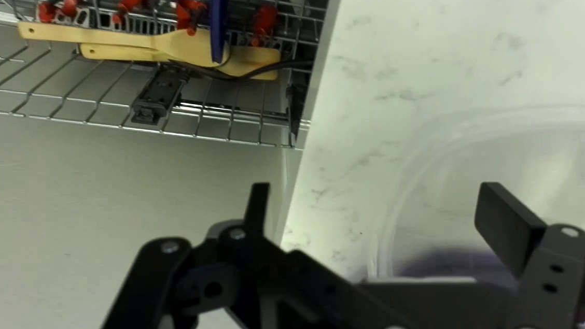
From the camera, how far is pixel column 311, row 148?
0.257 metres.

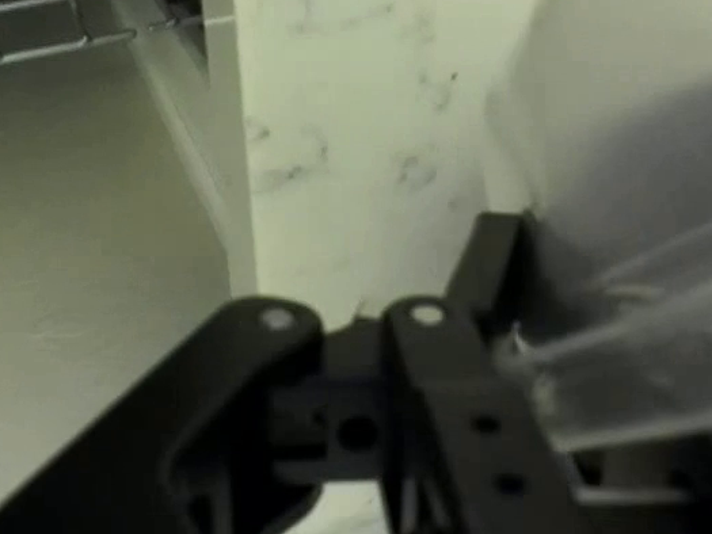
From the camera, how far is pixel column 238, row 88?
0.263 metres.

